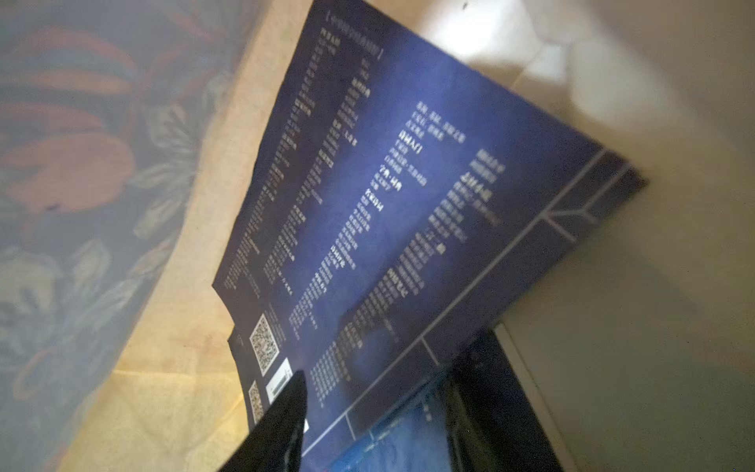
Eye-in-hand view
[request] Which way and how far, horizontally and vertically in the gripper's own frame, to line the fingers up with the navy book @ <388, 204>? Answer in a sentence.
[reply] The sideways and vertical offset from the gripper's axis to the navy book @ <388, 204> is 0.004 metres to the right and 0.052 metres up.
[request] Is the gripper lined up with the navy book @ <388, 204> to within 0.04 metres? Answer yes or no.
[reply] No
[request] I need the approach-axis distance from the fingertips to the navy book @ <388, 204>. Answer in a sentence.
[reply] The approach-axis offset between the TCP and the navy book @ <388, 204> is 0.032 metres.
